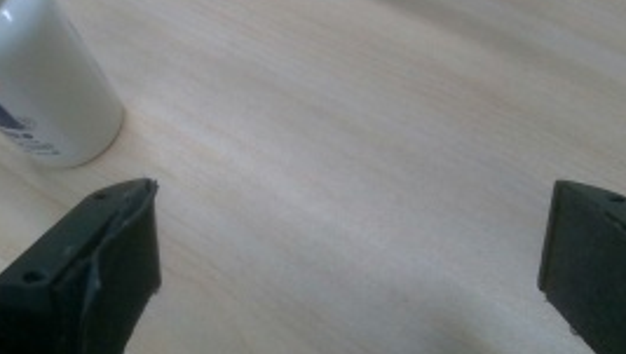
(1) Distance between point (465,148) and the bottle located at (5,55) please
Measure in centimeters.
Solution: about 11.7 cm
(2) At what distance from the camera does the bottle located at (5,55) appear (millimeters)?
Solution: about 103 mm
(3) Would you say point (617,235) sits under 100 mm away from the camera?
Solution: yes
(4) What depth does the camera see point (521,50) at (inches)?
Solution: about 6.3 in
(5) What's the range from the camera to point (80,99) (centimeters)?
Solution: about 12.8 cm
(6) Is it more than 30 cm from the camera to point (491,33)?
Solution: no
